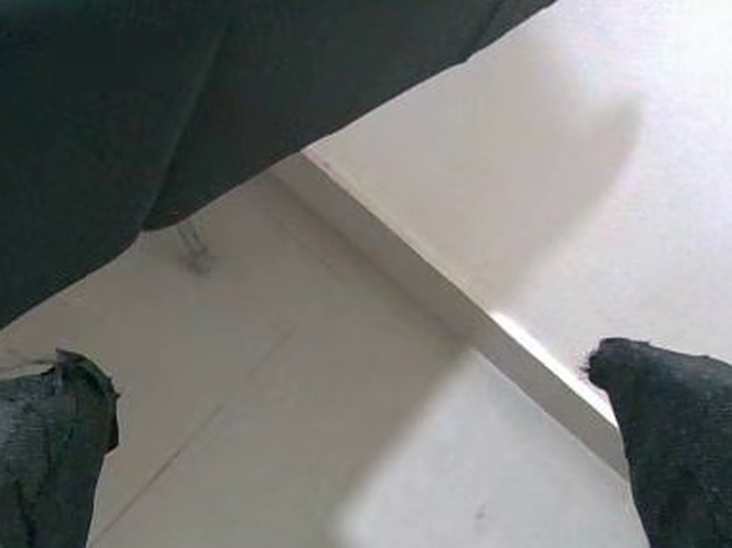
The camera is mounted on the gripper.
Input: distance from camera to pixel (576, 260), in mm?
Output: 977 mm
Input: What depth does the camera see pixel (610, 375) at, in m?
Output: 0.106 m
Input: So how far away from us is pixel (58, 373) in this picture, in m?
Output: 0.092 m
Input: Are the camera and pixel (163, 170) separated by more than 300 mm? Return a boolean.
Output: false
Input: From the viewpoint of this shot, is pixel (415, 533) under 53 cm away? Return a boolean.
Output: false
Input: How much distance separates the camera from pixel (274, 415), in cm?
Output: 91.5 cm
